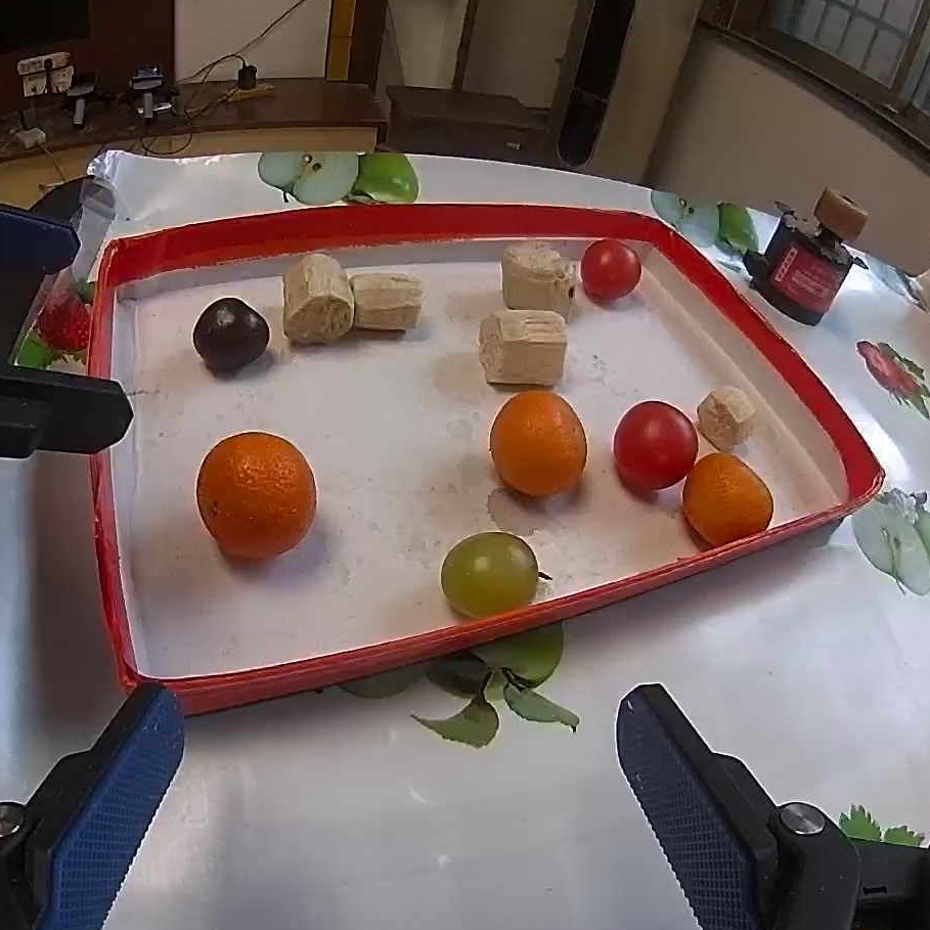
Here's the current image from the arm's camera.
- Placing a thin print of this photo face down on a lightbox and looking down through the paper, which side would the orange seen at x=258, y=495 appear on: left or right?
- Right.
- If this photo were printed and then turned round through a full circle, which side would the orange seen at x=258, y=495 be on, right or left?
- Left.
